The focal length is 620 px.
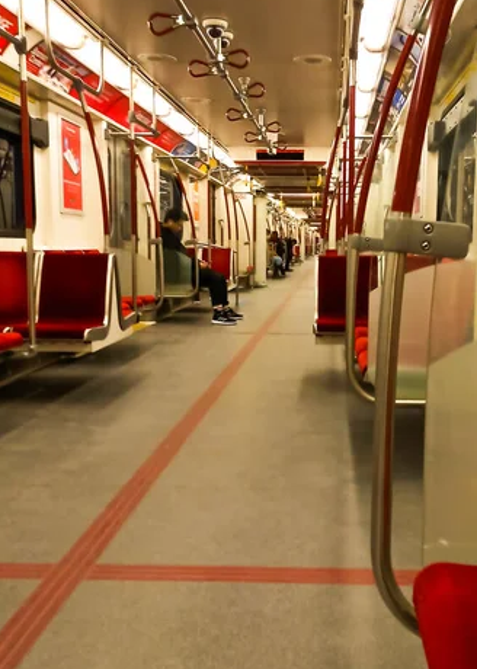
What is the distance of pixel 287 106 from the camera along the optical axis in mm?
8748

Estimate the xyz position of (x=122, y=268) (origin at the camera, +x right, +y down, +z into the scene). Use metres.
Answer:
(-1.40, -0.81, 7.50)

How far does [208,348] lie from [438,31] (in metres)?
5.44

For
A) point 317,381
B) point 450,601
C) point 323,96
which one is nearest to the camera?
point 450,601

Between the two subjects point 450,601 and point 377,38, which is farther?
point 377,38

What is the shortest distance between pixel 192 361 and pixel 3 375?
5.39 feet

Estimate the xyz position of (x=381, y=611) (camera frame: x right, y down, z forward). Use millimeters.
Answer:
(408, 787, 1816)

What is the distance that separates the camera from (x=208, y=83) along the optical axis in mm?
7523

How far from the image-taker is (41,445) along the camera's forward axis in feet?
10.8

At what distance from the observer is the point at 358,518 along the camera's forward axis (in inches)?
95.3

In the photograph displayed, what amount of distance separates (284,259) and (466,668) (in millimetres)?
19712

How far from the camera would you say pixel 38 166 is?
19.2 ft

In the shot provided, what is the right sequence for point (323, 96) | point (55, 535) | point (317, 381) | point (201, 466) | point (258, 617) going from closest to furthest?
1. point (258, 617)
2. point (55, 535)
3. point (201, 466)
4. point (317, 381)
5. point (323, 96)

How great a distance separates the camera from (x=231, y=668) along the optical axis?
1.56 m

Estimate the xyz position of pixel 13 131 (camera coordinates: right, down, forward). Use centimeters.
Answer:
(-196, -177, 534)

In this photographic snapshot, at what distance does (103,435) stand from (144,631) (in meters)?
1.83

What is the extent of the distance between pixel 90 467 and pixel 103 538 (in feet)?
2.47

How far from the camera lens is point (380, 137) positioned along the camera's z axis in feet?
6.52

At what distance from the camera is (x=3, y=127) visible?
5.18 metres

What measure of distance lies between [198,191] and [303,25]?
7.23m

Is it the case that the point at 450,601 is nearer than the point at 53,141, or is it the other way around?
the point at 450,601

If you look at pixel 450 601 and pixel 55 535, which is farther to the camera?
pixel 55 535

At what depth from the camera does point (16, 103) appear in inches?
209
